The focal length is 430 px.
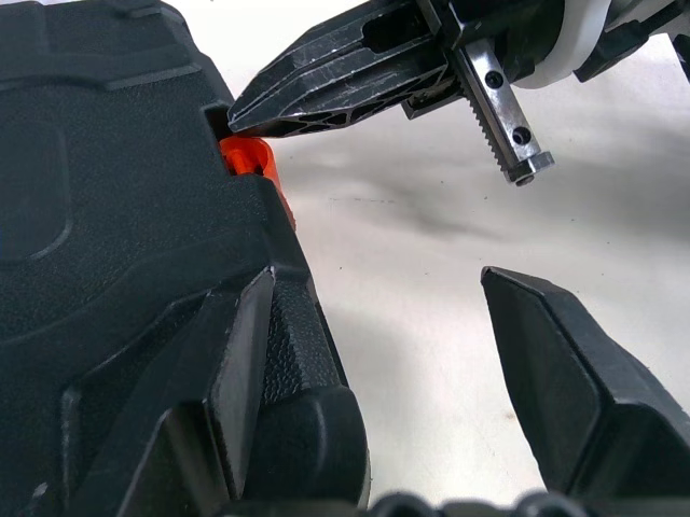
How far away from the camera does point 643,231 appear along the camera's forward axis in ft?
0.640

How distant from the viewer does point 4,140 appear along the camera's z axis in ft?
0.431

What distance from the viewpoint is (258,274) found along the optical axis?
101 millimetres

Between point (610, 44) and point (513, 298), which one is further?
point (610, 44)

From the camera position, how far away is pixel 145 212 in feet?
0.387

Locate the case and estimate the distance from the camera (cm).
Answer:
[109,217], 11.7 cm

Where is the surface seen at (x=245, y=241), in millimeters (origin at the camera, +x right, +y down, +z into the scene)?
(-26, -5, 112)

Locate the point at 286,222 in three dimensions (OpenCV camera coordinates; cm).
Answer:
(-1.6, -1.1, 11.9)

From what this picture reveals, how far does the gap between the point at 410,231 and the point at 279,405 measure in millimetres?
119

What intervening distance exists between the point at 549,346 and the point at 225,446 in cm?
5.7

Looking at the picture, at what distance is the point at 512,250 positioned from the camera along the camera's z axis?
0.186 m

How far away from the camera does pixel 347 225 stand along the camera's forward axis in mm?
190

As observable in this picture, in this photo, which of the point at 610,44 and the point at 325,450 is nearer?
the point at 325,450

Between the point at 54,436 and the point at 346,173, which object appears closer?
the point at 54,436

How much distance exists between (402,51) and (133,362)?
0.118m

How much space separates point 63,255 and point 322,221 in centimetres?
10.6

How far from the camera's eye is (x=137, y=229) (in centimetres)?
11.4

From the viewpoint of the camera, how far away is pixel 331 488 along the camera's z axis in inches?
3.03
